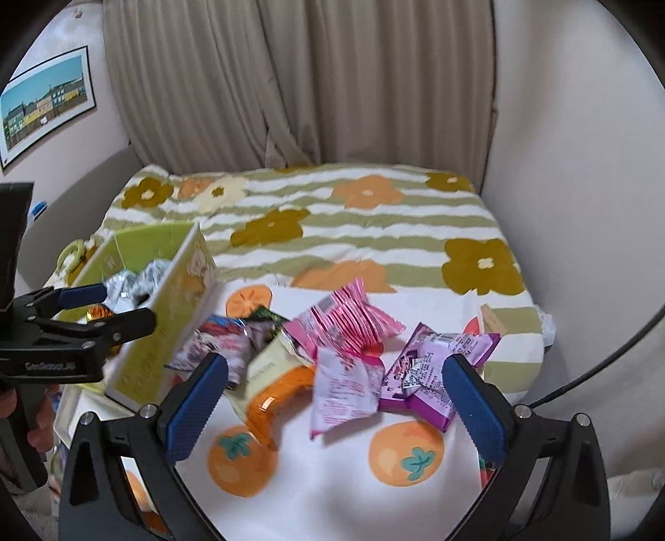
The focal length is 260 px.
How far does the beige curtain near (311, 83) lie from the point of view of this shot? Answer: 0.928 m.
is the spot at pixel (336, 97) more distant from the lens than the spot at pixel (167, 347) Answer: Yes.
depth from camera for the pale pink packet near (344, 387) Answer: 0.229 m.
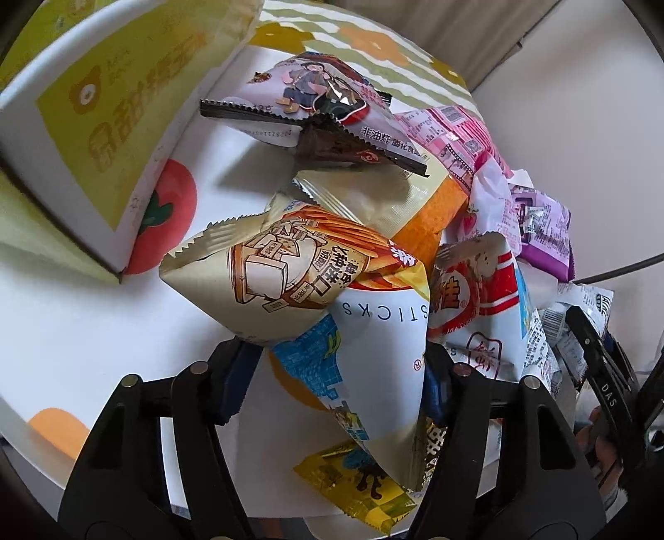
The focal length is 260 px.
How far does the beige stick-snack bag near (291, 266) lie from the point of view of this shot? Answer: 0.069 m.
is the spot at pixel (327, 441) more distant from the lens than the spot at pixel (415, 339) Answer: Yes.
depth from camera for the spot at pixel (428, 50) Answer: 0.903 m.
